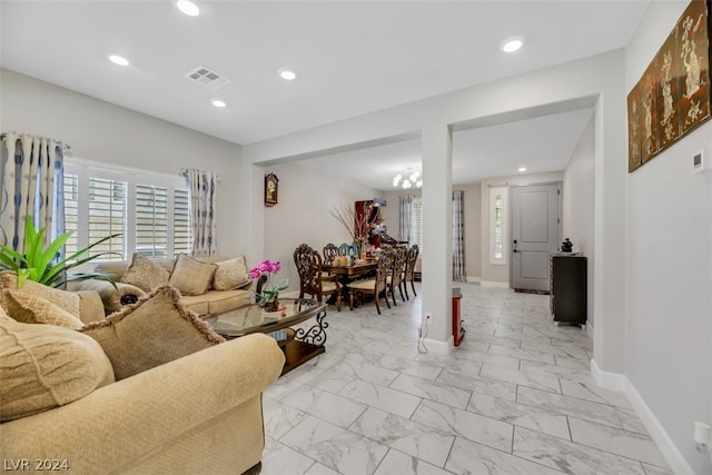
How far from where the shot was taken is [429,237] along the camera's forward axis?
286 cm

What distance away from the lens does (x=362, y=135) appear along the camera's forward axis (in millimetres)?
3301

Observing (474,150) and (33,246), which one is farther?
(474,150)

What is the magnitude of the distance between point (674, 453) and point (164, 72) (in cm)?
430

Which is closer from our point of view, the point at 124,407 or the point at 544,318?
the point at 124,407

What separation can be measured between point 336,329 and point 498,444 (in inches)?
86.2

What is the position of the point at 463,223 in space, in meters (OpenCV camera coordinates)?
(2.78, -0.37, 7.30)

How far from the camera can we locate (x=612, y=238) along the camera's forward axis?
2.13 m

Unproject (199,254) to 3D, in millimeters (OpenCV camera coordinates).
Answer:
(-2133, 228, 3850)

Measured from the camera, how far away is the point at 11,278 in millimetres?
1544

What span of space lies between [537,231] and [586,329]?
298 centimetres

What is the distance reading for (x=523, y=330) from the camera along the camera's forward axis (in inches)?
137

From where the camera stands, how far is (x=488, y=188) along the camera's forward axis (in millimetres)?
6578

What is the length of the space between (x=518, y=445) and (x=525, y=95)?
8.60 ft

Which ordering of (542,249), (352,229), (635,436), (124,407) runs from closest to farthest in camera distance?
(124,407), (635,436), (542,249), (352,229)

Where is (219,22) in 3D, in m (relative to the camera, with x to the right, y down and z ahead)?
(-0.94, -1.47, 1.94)

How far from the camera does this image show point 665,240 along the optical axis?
60.1 inches

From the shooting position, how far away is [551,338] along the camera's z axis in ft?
10.5

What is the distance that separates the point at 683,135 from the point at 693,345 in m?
0.98

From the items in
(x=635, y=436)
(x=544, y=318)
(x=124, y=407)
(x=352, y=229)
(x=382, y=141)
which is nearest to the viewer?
(x=124, y=407)

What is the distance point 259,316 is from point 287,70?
2.16 m

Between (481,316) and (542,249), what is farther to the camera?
(542,249)

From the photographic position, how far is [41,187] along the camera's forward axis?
262 centimetres
